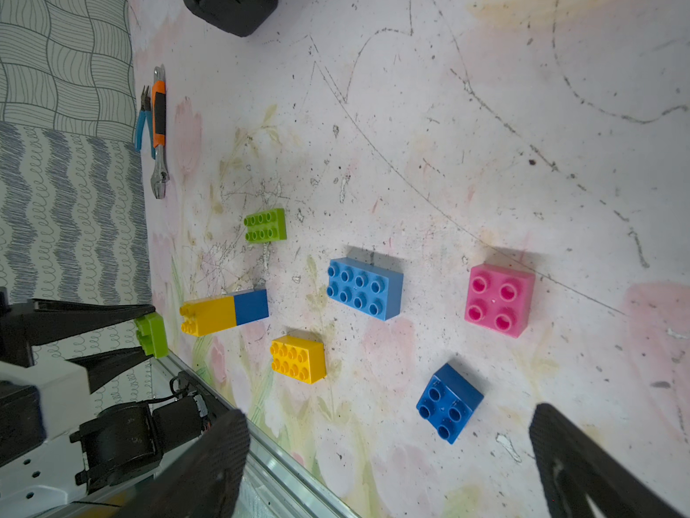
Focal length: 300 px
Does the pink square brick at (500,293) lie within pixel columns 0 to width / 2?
no
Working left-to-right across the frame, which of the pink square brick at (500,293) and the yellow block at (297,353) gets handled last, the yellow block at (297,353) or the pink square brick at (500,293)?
the pink square brick
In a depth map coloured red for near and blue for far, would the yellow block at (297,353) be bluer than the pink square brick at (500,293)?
yes
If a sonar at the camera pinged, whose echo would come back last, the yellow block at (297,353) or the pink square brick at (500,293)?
the yellow block
